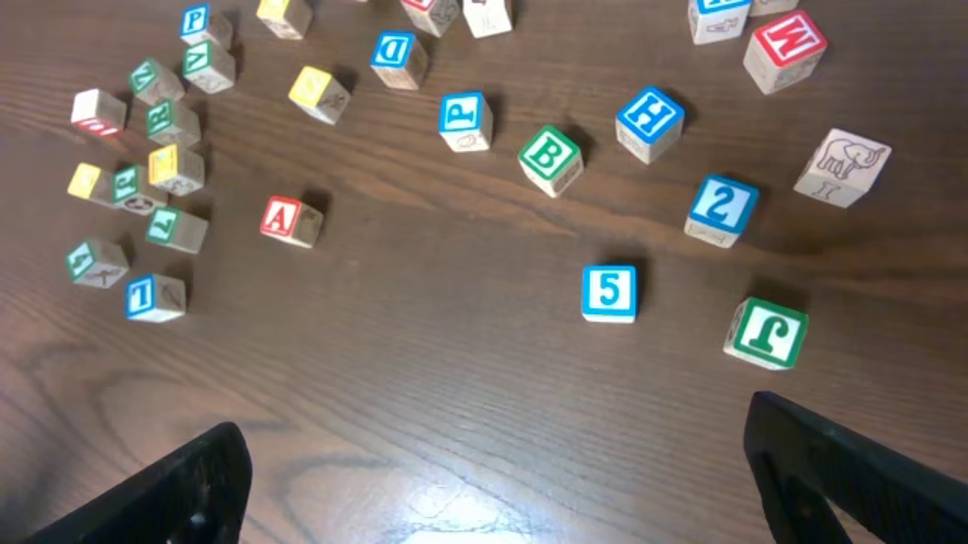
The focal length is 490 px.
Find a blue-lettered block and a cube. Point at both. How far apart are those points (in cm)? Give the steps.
Blue-lettered block: at (610, 280), depth ≈ 28.4 cm
Cube: at (788, 43), depth ≈ 28.4 cm
Gap in the image plane ≈ 17.4 cm
Depth gap = 28.4 - 28.4 = 0.0 cm
Distance = √(gap in the image plane² + depth gap²) = √(17.4² + 0.0²) = 17.4 cm
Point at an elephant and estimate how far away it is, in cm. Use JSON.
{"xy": [849, 156], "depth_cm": 26.2}
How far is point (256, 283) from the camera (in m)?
0.39
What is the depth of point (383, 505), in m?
0.32
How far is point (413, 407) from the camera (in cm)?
33.3
